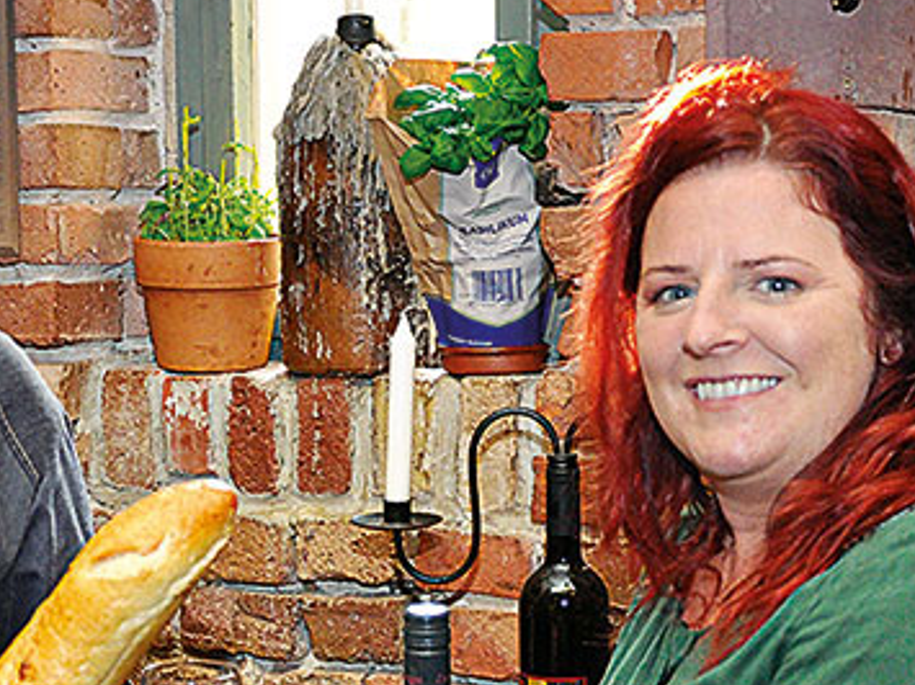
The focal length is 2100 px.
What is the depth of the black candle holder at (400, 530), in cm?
235.6
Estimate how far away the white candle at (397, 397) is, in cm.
204.7
